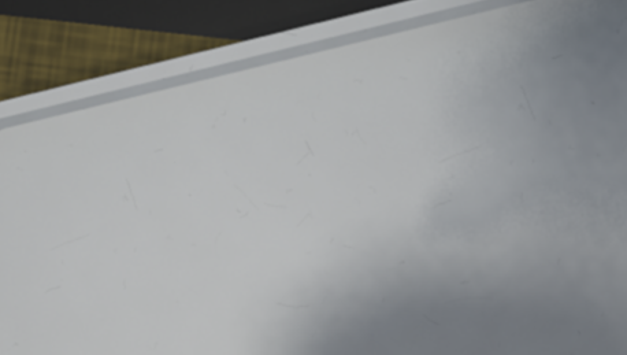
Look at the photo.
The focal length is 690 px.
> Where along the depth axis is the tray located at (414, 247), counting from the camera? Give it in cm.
24.4 centimeters
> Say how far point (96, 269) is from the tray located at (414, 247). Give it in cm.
11.6 centimeters
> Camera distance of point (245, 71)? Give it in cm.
25.1 centimeters
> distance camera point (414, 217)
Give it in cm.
24.4 centimeters
